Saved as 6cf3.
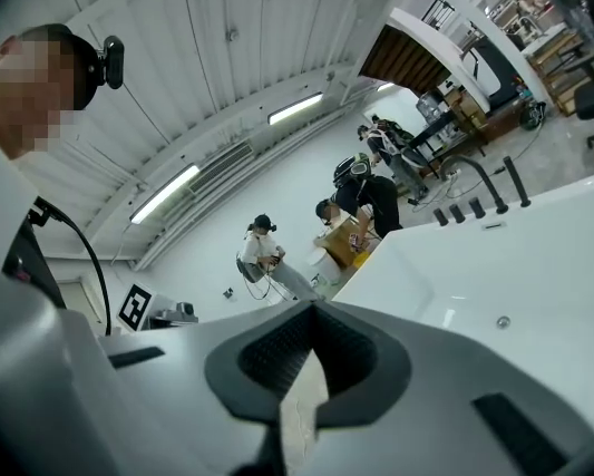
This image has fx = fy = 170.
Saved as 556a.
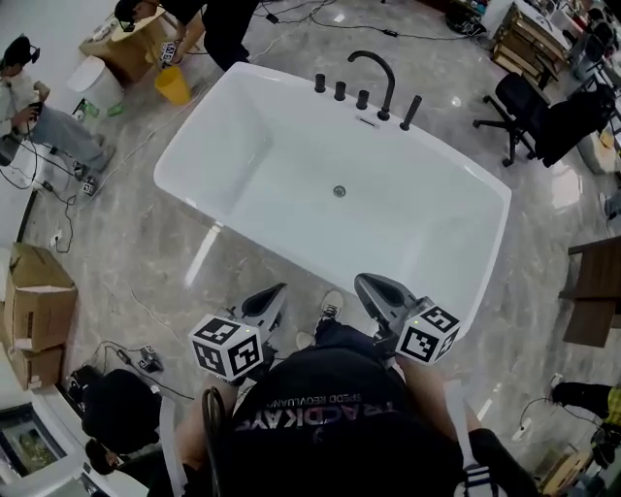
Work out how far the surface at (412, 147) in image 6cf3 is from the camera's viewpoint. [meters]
About 2.11 m
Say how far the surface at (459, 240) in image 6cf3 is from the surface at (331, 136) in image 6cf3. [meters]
About 3.79 m
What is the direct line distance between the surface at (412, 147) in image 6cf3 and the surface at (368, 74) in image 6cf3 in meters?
About 1.99 m
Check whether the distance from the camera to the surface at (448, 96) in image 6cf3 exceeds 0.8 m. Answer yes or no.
Yes
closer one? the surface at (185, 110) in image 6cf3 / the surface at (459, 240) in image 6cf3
The surface at (459, 240) in image 6cf3
